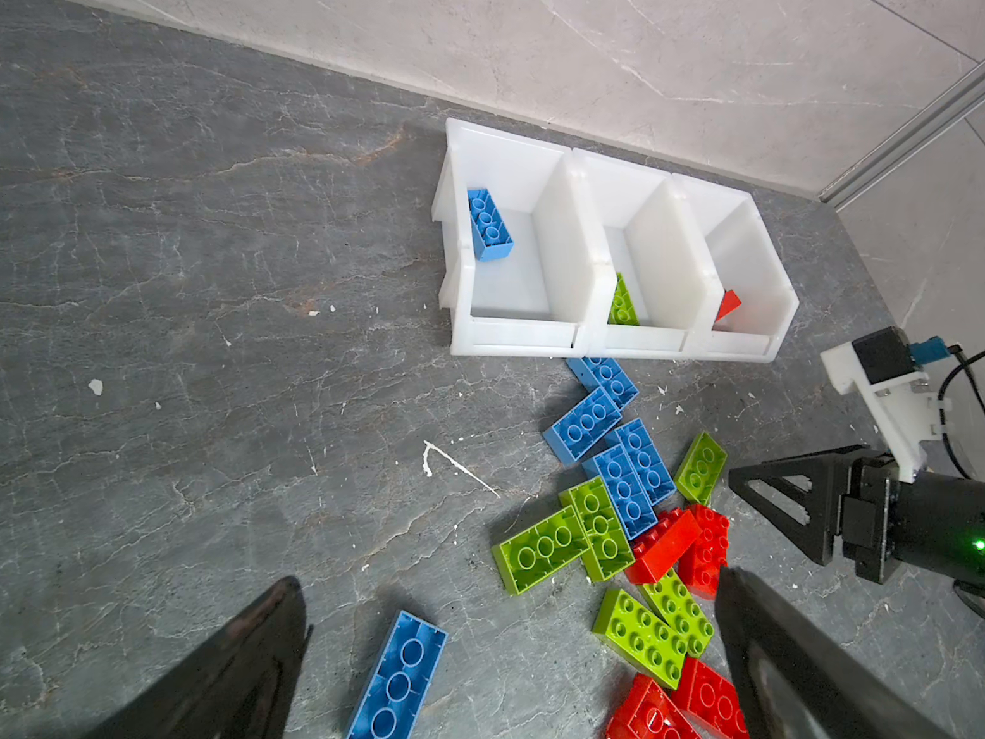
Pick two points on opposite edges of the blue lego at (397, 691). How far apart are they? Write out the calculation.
True size ≈ 3.2 cm
Opposite edges: (369, 680), (422, 701)
Size in pixels = sqrt((422 - 369)^2 + (701 - 680)^2) = 57 px
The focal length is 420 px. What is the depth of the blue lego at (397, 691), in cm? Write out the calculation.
Distance from the camera = focal length * true size / size in pixels = 420 * 3.2 / 57 = 23.6 cm
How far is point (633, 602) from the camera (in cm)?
30.7
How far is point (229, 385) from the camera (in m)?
0.29
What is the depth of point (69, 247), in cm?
28.4
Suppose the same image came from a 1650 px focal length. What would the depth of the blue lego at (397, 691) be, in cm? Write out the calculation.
Distance from the camera = focal length * true size / size in pixels = 1650 * 3.2 / 57 = 92.6 cm
